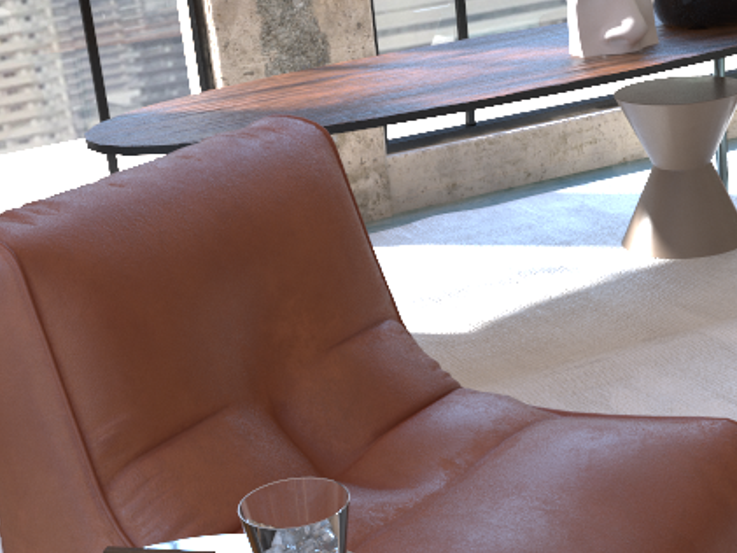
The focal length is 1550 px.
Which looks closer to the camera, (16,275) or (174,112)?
(16,275)

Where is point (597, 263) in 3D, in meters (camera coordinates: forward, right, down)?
(3.93, 0.58, -0.03)

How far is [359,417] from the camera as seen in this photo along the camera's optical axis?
220 centimetres

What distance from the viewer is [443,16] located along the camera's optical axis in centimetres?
457

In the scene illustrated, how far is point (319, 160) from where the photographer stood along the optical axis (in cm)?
232

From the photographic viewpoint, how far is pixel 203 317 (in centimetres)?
207

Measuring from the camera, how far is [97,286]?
1.95 meters

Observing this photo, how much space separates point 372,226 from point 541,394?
4.72ft

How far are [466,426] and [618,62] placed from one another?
1.68 m

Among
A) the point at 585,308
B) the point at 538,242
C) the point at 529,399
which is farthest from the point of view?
the point at 538,242

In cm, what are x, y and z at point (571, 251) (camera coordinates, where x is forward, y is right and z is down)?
(405, 53, -7)

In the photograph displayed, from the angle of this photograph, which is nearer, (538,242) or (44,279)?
(44,279)

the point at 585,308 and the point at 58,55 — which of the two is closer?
the point at 585,308

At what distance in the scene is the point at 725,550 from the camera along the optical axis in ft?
6.54

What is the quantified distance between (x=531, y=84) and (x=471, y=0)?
116 cm

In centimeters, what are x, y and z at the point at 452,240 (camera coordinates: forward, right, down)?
(424, 23, -10)

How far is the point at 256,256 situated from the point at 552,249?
2023 millimetres

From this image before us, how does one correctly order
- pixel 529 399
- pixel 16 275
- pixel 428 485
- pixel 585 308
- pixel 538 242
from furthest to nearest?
pixel 538 242 → pixel 585 308 → pixel 529 399 → pixel 428 485 → pixel 16 275

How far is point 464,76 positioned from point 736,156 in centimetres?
141

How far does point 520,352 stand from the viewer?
3.39m

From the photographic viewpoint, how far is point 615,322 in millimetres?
3495

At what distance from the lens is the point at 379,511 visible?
6.54ft

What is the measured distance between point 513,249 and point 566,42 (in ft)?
1.83
